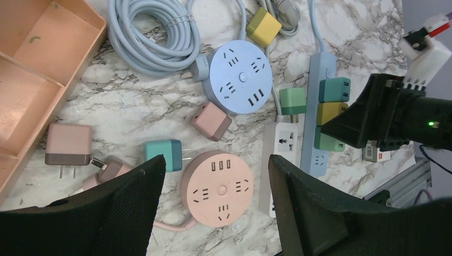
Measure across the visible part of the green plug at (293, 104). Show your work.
Real size ≈ 4.6 cm
Edge pixels: (280, 106), (306, 104)
Apparent size = √((306 - 280)² + (106 - 104)²) = 26 px
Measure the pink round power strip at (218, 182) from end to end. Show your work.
Real size ≈ 10.5 cm
Edge pixels: (204, 224), (228, 154)
Apparent size = √((228 - 204)² + (224 - 154)²) = 74 px
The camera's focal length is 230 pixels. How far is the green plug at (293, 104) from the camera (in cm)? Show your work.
Depth = focal length · real size / apparent size = 230 · 4.6 / 26 = 40.7 cm
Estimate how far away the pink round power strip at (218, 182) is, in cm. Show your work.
Depth = focal length · real size / apparent size = 230 · 10.5 / 74 = 32.6 cm
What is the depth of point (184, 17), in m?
0.29
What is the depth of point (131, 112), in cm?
29.9
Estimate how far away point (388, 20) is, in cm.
55.9
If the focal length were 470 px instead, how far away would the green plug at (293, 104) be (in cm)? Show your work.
Depth = focal length · real size / apparent size = 470 · 4.6 / 26 = 83.2 cm
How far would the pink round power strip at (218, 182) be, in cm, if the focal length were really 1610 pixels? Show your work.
Depth = focal length · real size / apparent size = 1610 · 10.5 / 74 = 228.4 cm
